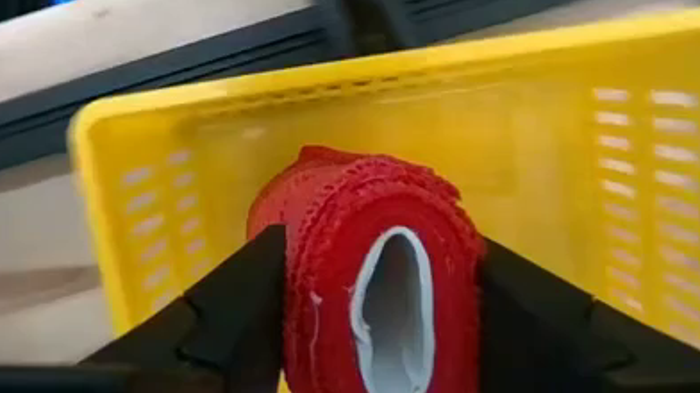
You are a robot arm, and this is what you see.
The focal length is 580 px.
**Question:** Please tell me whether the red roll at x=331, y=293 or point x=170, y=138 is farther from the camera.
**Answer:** point x=170, y=138

